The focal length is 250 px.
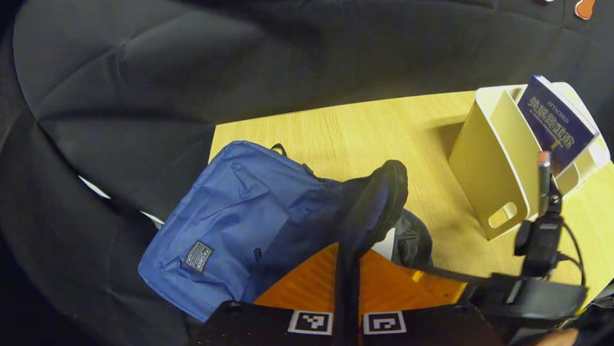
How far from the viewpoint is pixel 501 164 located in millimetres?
281

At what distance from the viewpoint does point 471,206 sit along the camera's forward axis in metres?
0.398

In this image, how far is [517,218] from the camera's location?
26.1cm

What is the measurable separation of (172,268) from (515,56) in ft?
2.906

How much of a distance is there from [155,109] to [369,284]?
522mm

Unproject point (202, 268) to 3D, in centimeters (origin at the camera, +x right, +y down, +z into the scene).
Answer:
(-13.3, 13.6, 26.4)

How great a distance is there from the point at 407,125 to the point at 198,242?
0.504m

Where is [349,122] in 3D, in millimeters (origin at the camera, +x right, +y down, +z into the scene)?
(100, -136, 554)

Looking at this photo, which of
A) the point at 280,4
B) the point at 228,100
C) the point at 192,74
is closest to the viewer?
the point at 280,4

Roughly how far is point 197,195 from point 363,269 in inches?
10.40

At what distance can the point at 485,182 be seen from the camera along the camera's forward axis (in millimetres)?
335

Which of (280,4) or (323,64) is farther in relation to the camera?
(323,64)

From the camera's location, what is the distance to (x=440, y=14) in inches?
11.55

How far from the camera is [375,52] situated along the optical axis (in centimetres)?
39.5

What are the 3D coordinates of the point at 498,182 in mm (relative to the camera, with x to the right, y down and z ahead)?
(299, 27, 297)

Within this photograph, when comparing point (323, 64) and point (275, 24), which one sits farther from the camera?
point (323, 64)

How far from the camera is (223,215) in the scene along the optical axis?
297mm

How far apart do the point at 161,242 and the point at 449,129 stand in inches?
24.59

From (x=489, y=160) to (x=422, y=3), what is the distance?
1.065ft

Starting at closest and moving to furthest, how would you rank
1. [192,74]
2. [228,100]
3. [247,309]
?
1. [247,309]
2. [192,74]
3. [228,100]

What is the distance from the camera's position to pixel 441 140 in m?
0.492

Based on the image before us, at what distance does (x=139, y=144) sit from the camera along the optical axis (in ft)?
1.569

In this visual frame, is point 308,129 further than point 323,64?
Yes
